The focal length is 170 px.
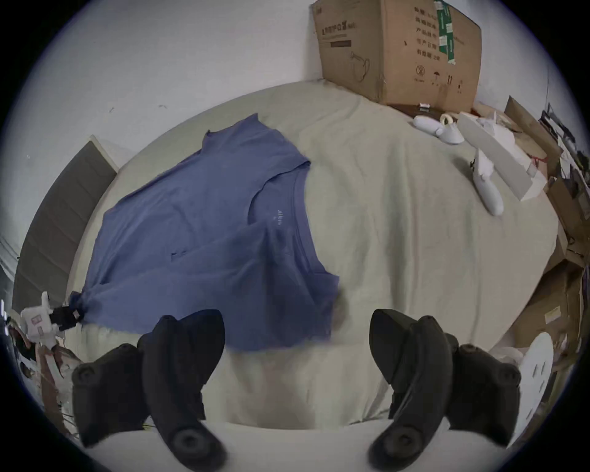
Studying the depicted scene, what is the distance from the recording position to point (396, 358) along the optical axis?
6.8 cm

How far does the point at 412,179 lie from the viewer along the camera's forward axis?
0.21 meters

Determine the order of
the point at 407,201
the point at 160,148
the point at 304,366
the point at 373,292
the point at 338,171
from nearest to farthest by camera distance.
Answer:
1. the point at 304,366
2. the point at 373,292
3. the point at 407,201
4. the point at 338,171
5. the point at 160,148

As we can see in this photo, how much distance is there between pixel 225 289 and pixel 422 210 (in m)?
0.25

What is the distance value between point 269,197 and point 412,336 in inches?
8.72

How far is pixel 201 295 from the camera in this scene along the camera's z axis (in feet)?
0.59

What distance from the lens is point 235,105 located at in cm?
59.1

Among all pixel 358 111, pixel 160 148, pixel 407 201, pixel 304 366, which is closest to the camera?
pixel 304 366

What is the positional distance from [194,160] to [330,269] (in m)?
0.41

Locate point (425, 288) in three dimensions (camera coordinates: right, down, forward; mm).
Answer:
(132, 53, 139)

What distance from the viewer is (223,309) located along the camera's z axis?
16.7cm

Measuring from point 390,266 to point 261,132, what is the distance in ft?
1.25

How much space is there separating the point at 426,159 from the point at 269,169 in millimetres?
279

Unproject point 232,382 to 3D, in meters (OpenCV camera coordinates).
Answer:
(-0.062, 0.144, 0.126)

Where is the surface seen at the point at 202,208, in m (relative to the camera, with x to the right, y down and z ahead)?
(-0.149, -0.046, 0.256)

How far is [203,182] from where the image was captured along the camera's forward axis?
0.29 metres

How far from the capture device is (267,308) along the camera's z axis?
15.4 centimetres

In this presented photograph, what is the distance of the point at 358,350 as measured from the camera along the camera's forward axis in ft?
0.41

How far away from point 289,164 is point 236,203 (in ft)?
0.35

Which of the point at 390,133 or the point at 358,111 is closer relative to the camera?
the point at 390,133

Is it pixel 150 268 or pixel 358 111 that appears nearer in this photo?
pixel 150 268

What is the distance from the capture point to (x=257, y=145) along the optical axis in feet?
1.07

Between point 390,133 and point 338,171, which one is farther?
point 390,133
